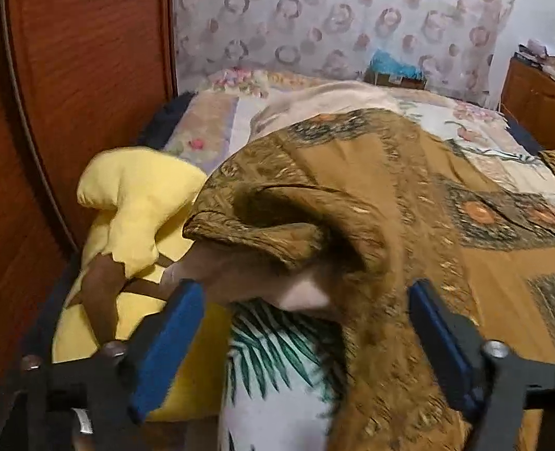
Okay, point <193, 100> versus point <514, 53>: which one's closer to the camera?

point <193, 100>

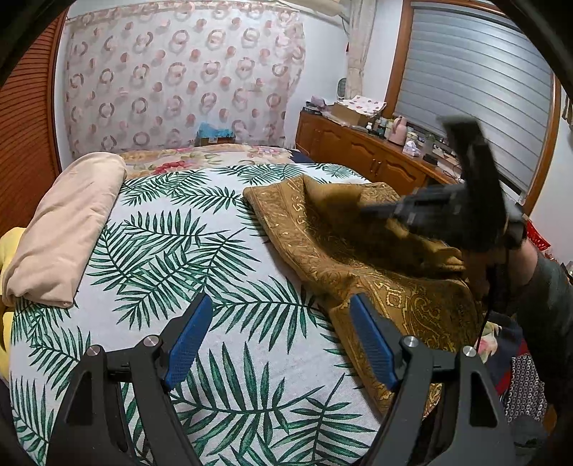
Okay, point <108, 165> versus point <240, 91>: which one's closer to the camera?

point <108, 165>

